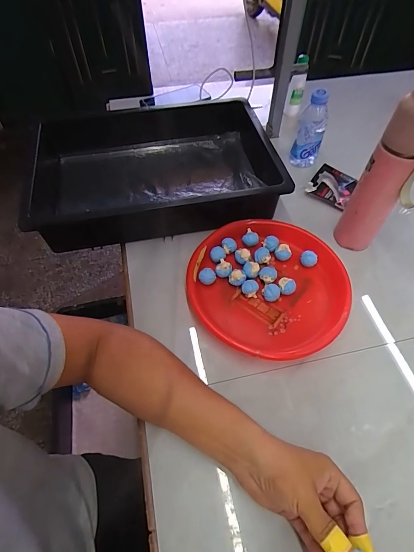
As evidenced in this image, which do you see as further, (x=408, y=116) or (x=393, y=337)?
(x=393, y=337)

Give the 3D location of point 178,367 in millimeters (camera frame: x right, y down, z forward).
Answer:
(-36, 116, 404)

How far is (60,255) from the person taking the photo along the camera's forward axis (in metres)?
1.470

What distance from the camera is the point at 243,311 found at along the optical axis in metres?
0.508

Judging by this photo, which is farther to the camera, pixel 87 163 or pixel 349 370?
pixel 87 163

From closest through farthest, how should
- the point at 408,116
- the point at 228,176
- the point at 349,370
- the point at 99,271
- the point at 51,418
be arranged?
1. the point at 408,116
2. the point at 349,370
3. the point at 228,176
4. the point at 51,418
5. the point at 99,271

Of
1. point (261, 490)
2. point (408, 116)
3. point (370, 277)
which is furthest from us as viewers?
point (370, 277)

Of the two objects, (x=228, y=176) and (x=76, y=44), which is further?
(x=76, y=44)

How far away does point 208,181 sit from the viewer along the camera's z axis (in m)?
0.670

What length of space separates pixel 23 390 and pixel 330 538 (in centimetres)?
33.0

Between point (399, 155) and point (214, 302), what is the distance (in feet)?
1.099

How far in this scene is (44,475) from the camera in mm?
374

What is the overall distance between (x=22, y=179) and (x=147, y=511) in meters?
1.639

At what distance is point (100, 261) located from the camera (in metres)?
1.448

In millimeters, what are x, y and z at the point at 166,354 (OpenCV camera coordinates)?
(-52, 102, 413)

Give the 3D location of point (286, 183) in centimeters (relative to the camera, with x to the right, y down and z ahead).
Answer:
(13.5, -15.6, 54.0)

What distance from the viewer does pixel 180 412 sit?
36.8 cm

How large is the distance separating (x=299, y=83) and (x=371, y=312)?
0.573 meters

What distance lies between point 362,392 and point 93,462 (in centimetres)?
46.5

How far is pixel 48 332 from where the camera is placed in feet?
1.150

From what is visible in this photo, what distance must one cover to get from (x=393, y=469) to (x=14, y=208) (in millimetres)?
1698

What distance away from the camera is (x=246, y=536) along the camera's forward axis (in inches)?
13.87

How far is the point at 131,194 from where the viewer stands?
2.103 feet
